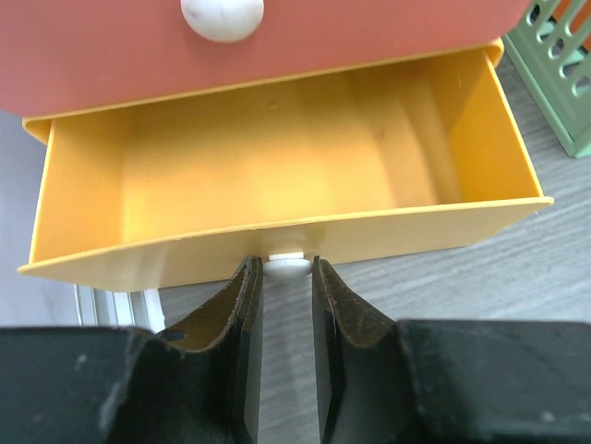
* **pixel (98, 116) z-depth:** 19.0 cm
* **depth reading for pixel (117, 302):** 19.1 cm
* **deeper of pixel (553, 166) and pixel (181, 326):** pixel (553, 166)
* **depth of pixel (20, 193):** 21.6 cm
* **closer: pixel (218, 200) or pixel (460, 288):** pixel (460, 288)
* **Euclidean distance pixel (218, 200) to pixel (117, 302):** 7.6 cm
